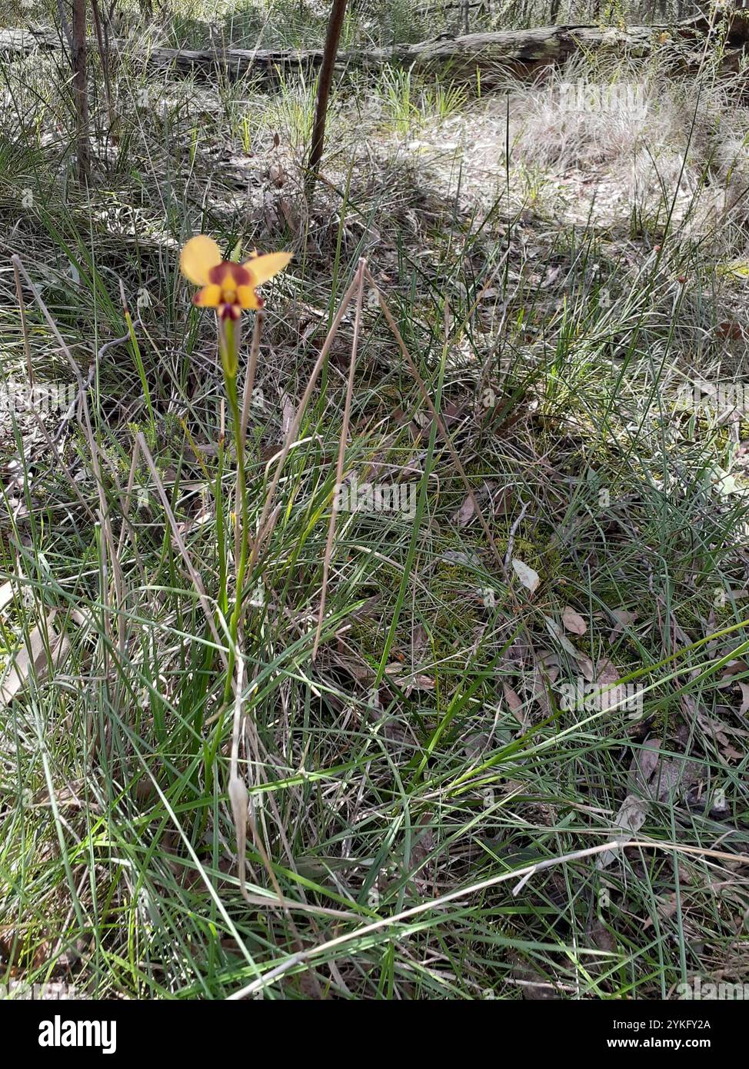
Prompt: Tell me how far into the scene the dry stick seen at 341,449 sits, measured from the camera. Report lengths in inches. Round it.
Response: 17 inches

Prompt: For this image, is the yellow and maroon flower less than 20 inches away from the camera?
Response: yes

Prompt: How far are the yellow and maroon flower seen at 227,276 and the dry stick seen at 341,449 from each other? Report lengths in inches. Round it.
Response: 5 inches

